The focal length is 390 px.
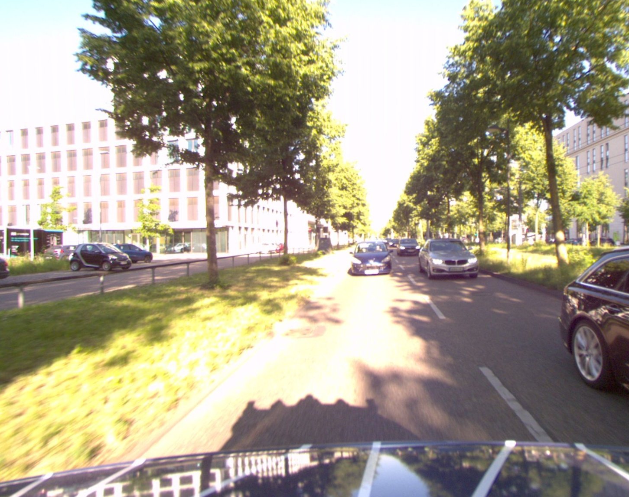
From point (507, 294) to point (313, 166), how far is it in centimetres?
1518

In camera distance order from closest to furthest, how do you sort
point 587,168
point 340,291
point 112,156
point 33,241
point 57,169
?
1. point 340,291
2. point 33,241
3. point 112,156
4. point 57,169
5. point 587,168

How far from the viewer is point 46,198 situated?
58.6 meters

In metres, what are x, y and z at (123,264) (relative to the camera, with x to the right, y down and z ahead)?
(-10.23, 0.87, 24.02)

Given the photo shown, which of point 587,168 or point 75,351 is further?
point 587,168

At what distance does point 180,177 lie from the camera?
164 ft

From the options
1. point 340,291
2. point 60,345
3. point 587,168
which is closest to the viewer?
point 60,345

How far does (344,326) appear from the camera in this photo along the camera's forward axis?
7829 millimetres

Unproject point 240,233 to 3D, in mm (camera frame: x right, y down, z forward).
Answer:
(-8517, -1944, 51048)

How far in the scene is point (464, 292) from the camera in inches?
444

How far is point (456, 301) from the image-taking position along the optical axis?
9911 millimetres

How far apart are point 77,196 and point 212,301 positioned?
53.3m

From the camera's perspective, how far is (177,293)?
40.5 feet

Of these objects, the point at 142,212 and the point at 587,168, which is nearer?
the point at 142,212

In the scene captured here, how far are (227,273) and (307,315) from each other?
985 centimetres

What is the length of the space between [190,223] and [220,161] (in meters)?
38.1

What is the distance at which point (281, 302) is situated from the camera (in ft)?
34.8

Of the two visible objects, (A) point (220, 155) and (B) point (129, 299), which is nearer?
(B) point (129, 299)

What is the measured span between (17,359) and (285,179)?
701 inches

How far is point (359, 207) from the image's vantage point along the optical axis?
52.1 metres

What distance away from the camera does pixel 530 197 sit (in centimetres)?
3977

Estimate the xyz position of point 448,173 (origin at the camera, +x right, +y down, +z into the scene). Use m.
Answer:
(7.36, -4.06, 20.31)

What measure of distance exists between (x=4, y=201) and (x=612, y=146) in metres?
95.7
